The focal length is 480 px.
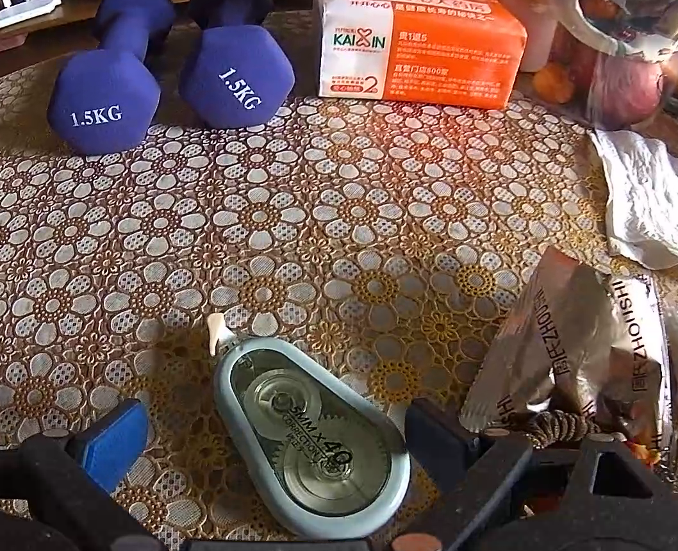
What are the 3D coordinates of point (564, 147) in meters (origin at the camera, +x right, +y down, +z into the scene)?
(0.158, -0.088, 0.298)

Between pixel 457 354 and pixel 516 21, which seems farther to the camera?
pixel 516 21

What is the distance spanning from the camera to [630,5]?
0.260 meters

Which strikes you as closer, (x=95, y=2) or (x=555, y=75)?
(x=555, y=75)

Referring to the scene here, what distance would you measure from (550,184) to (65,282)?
0.901 ft

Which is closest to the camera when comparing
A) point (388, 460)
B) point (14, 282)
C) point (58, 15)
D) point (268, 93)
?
point (388, 460)

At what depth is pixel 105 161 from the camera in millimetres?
250

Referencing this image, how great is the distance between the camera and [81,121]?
8.78 inches

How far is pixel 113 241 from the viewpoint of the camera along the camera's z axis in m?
0.216

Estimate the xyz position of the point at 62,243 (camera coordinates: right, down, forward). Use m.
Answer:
(-0.138, -0.017, 0.213)

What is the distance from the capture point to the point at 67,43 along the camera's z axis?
4.009 ft

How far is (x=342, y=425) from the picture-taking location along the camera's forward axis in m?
0.159

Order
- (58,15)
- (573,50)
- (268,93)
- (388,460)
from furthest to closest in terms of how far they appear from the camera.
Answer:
(58,15) → (573,50) → (268,93) → (388,460)

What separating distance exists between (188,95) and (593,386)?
24.2cm

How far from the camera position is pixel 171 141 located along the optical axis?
26.3 cm

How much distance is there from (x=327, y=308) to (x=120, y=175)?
141 millimetres

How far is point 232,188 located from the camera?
242mm

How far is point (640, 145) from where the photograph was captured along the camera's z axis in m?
0.300

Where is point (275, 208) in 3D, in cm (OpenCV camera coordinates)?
(-3.1, -3.3, 23.6)

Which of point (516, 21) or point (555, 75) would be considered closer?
point (516, 21)

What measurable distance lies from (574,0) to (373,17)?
16.1 centimetres

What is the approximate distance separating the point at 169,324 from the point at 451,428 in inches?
4.99

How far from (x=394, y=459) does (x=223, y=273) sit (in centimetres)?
11.1
